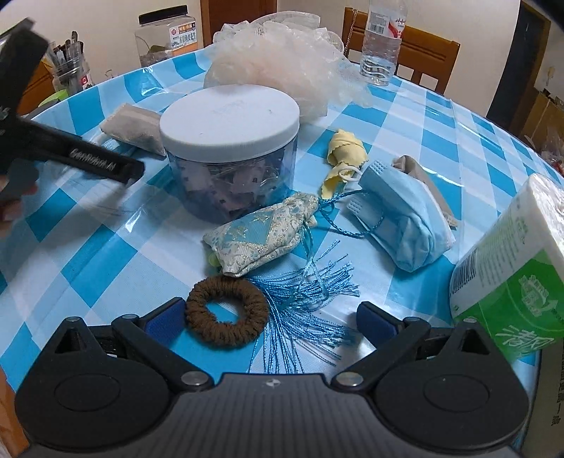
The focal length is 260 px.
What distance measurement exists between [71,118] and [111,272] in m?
0.222

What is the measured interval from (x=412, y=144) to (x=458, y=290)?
20.0 cm

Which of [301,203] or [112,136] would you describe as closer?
[301,203]

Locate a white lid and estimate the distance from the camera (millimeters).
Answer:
[229,122], 148 millimeters

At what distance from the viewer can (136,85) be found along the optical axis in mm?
306

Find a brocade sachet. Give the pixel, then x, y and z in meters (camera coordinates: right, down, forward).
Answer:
(261,234), at (-0.007, -0.004, 0.153)

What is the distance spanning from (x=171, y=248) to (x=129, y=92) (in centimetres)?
29.5

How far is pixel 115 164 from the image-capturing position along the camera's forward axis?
0.149 m

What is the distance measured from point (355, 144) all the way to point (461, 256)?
13.5 cm

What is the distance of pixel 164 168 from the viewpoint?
22.6 cm

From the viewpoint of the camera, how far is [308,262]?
17.1 cm

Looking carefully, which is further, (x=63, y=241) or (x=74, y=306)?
(x=63, y=241)

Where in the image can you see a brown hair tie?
(226, 317)

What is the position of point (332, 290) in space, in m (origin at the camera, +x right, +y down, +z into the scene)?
(0.036, 0.031, 0.160)

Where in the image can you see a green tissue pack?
[511,268]

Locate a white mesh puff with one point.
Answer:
(282,70)

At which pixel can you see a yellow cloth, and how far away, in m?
(344, 155), 0.215 m

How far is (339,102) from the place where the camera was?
22.4cm

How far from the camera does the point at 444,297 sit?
15.6 centimetres

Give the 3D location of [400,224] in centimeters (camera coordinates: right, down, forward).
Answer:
(8.5, -1.1, 16.2)

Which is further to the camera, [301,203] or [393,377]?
[301,203]

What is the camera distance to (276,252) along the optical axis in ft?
0.505

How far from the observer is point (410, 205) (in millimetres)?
155
